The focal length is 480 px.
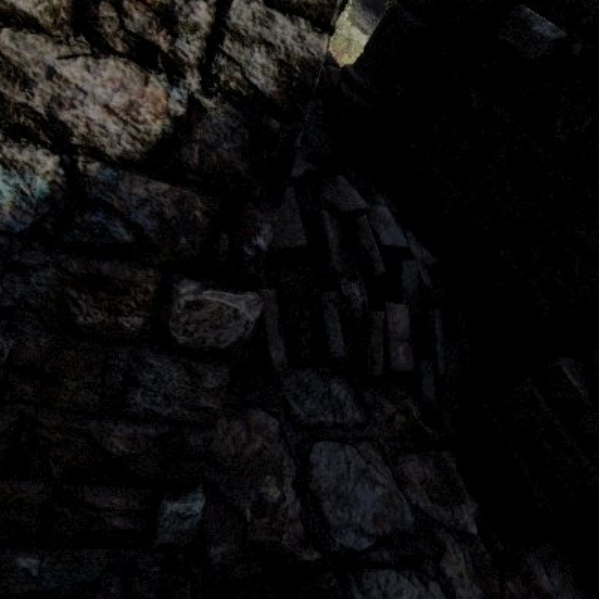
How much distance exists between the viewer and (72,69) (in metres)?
1.46

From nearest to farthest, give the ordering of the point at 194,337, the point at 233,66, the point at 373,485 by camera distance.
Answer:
the point at 233,66 → the point at 194,337 → the point at 373,485

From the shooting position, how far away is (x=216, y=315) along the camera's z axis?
6.14 feet

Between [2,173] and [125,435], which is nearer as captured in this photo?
[2,173]

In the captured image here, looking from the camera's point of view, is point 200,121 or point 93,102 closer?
point 93,102

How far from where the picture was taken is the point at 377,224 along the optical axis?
18.0 feet

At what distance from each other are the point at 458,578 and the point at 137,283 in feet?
11.2

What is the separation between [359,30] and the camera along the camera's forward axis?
67.9ft

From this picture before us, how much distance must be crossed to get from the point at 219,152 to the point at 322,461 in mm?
2741

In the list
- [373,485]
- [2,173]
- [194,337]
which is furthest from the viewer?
[373,485]

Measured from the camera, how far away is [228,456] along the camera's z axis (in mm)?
3300

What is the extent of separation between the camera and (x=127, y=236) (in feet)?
5.51

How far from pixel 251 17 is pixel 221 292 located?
0.98 m

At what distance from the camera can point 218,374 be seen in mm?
1987

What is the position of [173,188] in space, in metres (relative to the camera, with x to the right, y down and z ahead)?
(-0.46, -0.40, 1.69)

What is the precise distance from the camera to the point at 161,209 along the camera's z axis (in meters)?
1.69

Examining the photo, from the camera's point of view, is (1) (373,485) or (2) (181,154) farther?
(1) (373,485)

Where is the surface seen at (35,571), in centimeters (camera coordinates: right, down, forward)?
(-115, 118, 198)

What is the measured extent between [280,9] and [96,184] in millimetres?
877

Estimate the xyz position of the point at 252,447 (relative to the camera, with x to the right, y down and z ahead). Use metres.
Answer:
(-0.36, 1.07, 3.46)

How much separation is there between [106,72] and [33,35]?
231 mm

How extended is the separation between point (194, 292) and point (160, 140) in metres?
0.57

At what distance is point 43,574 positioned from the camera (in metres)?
2.00
